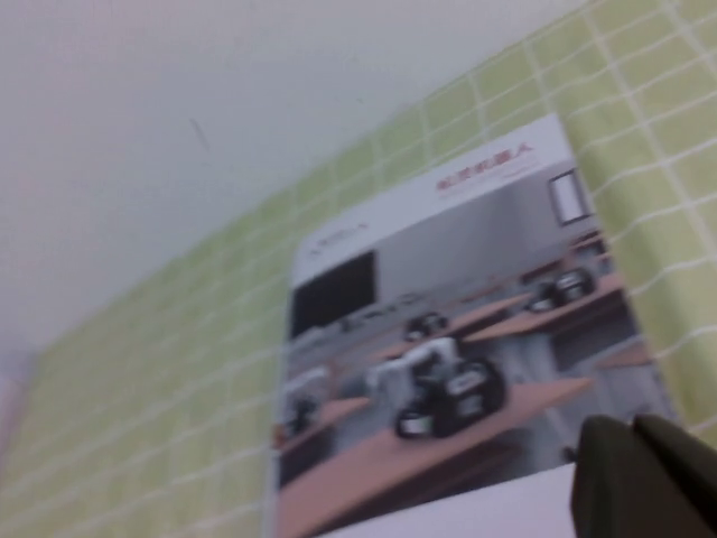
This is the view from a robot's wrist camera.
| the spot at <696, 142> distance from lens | 38.2 centimeters. |
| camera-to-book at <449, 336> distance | 37.2 centimeters. |
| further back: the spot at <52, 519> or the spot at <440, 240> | The spot at <52, 519>. |
